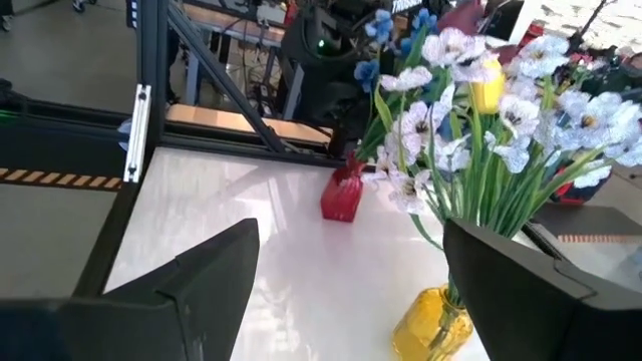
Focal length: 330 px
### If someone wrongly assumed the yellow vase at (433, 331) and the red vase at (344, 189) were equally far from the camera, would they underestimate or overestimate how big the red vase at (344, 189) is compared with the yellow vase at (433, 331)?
Underestimate.

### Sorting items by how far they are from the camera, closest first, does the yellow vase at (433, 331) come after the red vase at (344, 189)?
No.

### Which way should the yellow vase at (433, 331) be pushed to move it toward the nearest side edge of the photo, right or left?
Right.

